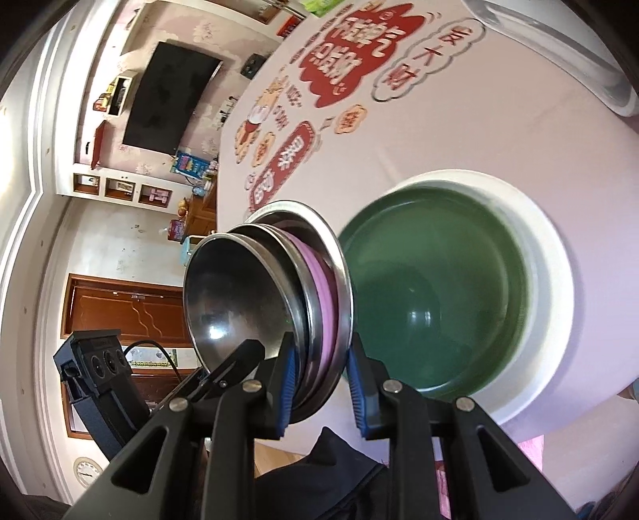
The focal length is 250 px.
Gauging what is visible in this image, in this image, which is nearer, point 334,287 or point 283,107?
point 334,287

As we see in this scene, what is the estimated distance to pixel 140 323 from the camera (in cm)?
269.5

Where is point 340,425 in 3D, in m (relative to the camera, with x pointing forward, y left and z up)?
(0.249, -0.023, -0.175)

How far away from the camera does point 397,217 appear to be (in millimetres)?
191

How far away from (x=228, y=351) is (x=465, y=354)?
6.80 inches

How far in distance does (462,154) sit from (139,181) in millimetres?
2884

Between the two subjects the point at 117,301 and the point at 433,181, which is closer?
the point at 433,181

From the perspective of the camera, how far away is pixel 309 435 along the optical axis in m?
0.284

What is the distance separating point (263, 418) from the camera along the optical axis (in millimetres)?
68

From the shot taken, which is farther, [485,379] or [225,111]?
[225,111]

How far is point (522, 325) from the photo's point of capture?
11.5 centimetres

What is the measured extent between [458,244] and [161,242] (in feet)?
13.462

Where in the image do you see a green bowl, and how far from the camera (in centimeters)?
(439, 288), 16.7 centimeters

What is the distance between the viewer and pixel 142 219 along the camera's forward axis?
3134 millimetres

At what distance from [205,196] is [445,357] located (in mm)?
2631

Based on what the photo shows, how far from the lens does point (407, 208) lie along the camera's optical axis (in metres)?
0.184

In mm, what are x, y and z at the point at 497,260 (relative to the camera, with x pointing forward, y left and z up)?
(134, -120, 10)

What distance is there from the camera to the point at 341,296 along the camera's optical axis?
0.375 ft

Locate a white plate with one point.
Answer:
[559,280]
